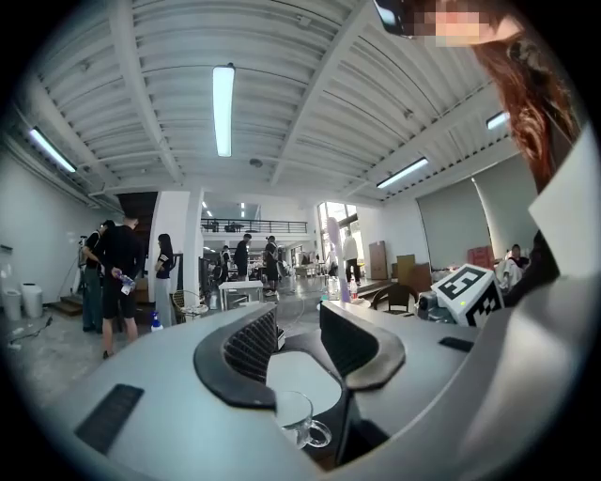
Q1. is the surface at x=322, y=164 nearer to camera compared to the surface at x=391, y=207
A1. yes

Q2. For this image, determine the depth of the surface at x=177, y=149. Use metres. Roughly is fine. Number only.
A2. 1.5

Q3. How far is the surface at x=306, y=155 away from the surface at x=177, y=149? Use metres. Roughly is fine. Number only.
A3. 2.1

